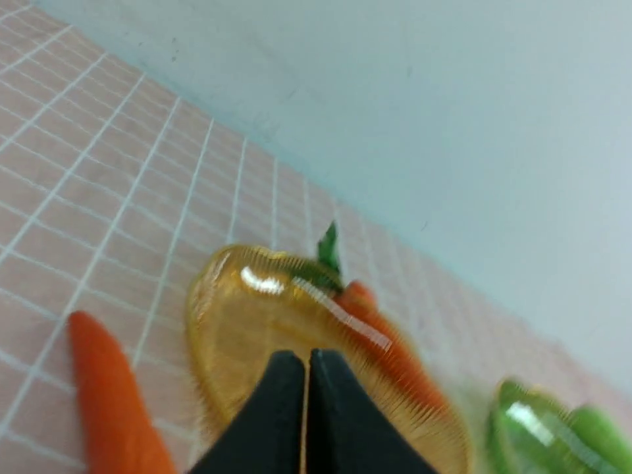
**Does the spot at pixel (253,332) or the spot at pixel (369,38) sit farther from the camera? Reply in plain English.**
the spot at pixel (369,38)

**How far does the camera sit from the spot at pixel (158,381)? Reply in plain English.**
Its depth is about 36.6 centimetres.

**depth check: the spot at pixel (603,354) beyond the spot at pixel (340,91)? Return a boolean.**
True

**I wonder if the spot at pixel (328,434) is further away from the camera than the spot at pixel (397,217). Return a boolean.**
False

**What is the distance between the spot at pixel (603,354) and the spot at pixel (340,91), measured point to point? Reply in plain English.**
Roughly 60.1 centimetres.

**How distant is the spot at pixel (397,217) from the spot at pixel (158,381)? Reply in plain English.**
The distance is about 51.1 centimetres.

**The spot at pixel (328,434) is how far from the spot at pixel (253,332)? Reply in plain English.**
roughly 36.9 centimetres

